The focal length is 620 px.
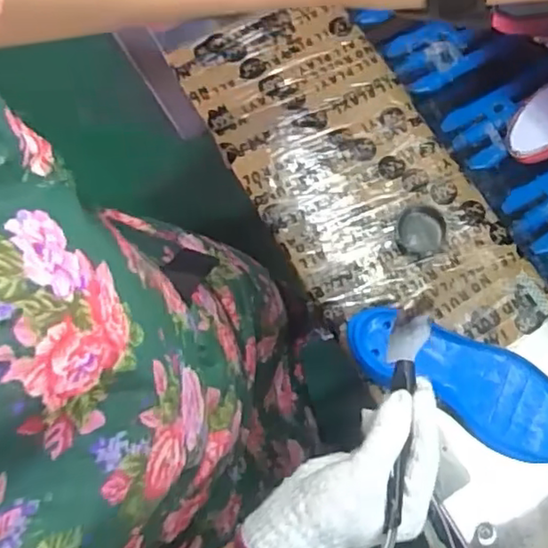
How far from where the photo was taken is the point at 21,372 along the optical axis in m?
0.259

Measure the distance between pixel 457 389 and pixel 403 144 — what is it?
31.2 cm

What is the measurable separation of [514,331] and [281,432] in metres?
0.346

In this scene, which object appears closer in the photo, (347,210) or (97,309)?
(97,309)

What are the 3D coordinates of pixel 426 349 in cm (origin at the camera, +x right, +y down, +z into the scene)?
(16.6, 8.1, 65.8)

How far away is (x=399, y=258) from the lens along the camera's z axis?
2.360 feet

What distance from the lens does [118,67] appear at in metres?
1.462

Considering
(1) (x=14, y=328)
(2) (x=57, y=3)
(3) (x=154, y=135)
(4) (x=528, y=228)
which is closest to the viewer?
(1) (x=14, y=328)

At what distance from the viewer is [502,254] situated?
699 millimetres

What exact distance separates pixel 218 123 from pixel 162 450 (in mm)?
558

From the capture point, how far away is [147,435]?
1.057 ft

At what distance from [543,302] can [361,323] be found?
21.4cm

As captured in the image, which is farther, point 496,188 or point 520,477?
point 496,188

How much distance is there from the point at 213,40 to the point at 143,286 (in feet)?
1.992

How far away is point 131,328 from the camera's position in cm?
31.1

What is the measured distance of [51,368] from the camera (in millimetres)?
268

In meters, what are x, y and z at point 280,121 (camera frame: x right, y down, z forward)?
(0.013, -0.197, 0.807)

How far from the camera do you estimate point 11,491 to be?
27.7 centimetres

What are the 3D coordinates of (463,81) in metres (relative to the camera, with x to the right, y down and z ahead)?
(0.319, -0.327, 0.992)

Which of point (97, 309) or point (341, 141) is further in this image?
point (341, 141)

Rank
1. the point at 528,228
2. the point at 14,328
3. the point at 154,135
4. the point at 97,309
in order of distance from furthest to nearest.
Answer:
the point at 154,135
the point at 528,228
the point at 97,309
the point at 14,328

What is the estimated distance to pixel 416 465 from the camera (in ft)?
1.427

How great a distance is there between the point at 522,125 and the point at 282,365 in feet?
1.555
